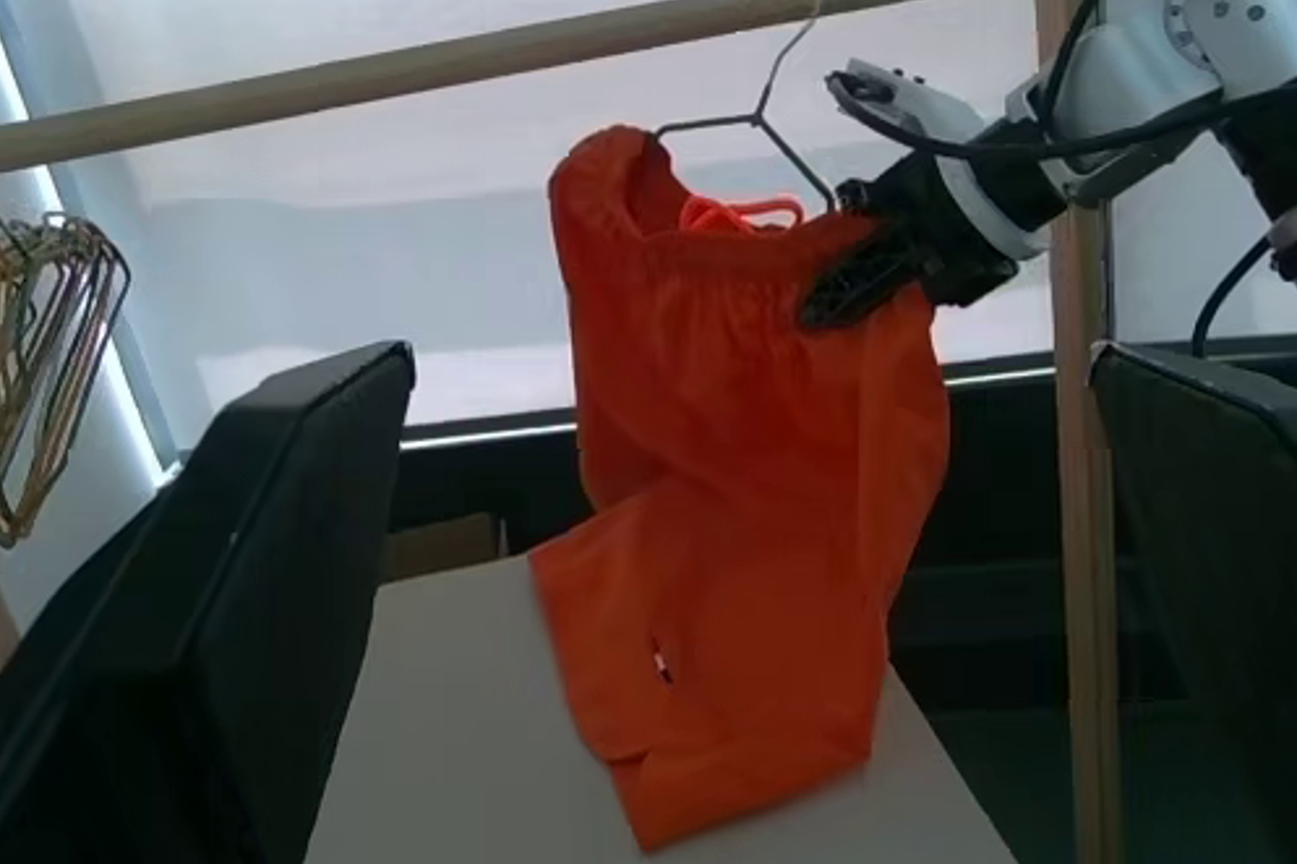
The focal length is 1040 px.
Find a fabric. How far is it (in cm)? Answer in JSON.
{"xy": [765, 460], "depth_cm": 58.4}
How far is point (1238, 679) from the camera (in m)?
0.082
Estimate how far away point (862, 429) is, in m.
0.505
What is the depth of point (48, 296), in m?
0.709
